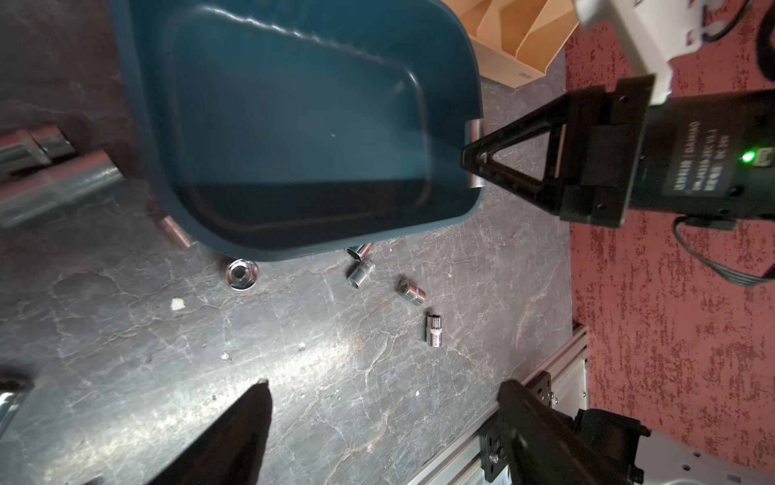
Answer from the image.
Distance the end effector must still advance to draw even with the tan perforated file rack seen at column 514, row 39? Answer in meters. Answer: ~0.325 meters
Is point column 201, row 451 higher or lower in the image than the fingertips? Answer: Lower
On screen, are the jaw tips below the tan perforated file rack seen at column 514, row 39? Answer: Yes
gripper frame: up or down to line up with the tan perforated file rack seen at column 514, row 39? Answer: Up
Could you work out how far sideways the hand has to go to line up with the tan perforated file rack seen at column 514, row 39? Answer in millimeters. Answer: Right 154 millimeters
